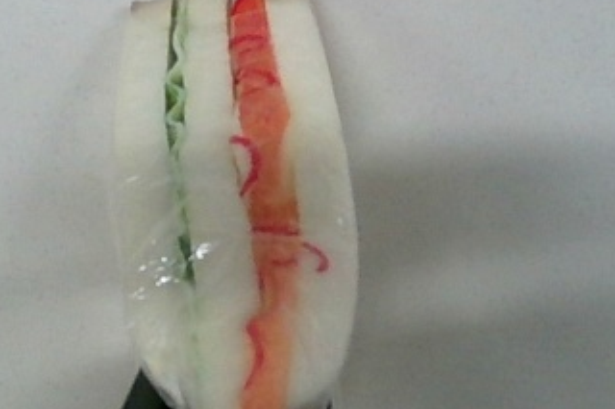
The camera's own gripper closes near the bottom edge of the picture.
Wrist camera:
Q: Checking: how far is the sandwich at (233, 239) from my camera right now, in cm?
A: approximately 13.6 cm
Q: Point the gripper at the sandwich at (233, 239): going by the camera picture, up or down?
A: up
